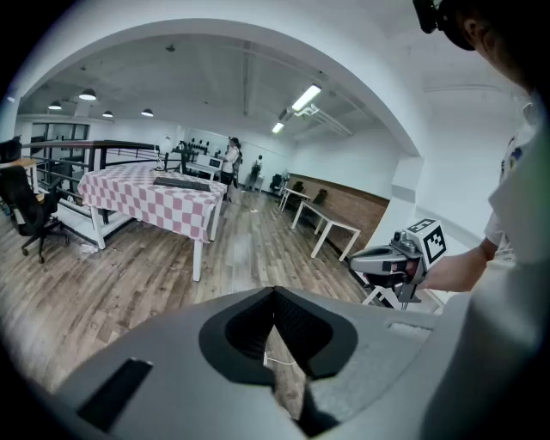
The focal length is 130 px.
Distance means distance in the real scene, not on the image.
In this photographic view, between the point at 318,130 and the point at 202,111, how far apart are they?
546.3 cm

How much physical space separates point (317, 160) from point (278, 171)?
8.998 feet

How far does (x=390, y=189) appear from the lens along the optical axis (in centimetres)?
178.5

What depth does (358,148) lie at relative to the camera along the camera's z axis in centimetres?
256.4

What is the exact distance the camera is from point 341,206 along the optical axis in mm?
2965

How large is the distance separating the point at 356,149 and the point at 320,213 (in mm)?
2060

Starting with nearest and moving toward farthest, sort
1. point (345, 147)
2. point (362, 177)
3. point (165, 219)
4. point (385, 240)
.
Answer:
point (165, 219) < point (385, 240) < point (362, 177) < point (345, 147)

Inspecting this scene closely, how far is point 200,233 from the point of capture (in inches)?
33.20

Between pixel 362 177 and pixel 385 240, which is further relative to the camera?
pixel 362 177

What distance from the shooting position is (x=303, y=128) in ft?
14.835

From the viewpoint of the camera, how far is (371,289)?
174.2 cm

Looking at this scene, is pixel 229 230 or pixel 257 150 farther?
pixel 257 150

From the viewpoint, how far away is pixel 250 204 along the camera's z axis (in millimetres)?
3983

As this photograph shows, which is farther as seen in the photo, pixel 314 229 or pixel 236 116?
pixel 236 116

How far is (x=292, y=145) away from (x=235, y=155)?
4554 mm

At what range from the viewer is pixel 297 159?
5.930 metres

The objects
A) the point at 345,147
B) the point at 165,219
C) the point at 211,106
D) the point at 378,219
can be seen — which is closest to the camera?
the point at 165,219

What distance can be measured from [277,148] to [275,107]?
230.2 centimetres

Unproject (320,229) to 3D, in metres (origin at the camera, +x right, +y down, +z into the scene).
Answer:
(1.301, 0.258, 3.450)

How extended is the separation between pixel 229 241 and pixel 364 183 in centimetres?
285.2

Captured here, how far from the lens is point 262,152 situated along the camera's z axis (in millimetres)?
6170

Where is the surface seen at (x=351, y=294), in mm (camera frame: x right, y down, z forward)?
(1126, 1068, 1533)

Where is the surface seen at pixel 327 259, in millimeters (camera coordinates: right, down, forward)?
(1036, 762, 2282)
